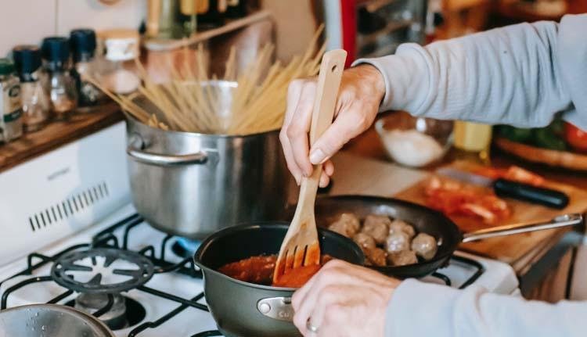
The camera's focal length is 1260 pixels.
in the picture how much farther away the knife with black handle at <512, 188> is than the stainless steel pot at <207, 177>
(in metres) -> The knife with black handle at <512, 188> is farther by 0.36 m.
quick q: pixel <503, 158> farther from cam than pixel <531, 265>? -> Yes.
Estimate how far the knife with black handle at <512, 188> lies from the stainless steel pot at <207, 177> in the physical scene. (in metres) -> Estimated: 0.59 m.
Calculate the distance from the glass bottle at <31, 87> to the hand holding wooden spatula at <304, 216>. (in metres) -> 0.46 m
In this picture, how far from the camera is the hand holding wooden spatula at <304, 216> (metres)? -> The depth is 1.55 m.
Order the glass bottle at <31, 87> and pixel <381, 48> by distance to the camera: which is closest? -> The glass bottle at <31, 87> is closest.
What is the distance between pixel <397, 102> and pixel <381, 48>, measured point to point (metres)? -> About 0.66 m.
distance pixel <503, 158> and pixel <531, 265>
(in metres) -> About 0.47 m apart.
